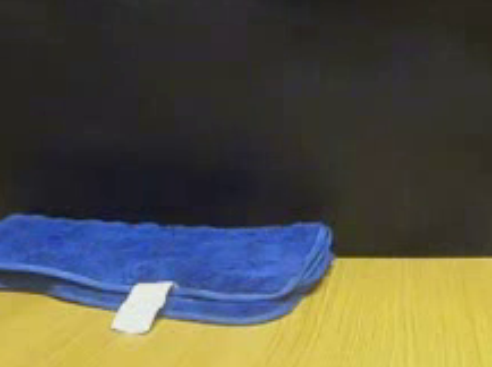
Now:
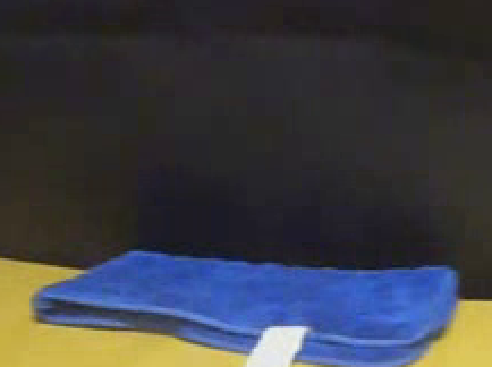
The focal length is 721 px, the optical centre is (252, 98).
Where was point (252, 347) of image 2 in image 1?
[120, 304]
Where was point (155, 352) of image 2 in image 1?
[28, 310]
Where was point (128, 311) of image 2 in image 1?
[1, 271]
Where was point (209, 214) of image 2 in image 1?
[83, 175]
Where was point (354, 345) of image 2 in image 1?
[219, 300]
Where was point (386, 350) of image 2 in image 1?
[251, 304]
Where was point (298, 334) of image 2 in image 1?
[164, 289]
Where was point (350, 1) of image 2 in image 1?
out of view
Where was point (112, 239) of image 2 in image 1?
out of view
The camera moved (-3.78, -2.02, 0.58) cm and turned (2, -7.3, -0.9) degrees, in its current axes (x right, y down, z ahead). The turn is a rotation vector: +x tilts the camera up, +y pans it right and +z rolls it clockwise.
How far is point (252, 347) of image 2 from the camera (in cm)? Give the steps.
Same point in image 1: (120, 304)
Lens distortion: too large to triangulate
Estimated depth ≈ 52.2 cm
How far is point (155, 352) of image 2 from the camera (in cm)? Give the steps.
Same point in image 1: (28, 310)
Lens distortion: too large to triangulate
Estimated depth ≈ 52.3 cm
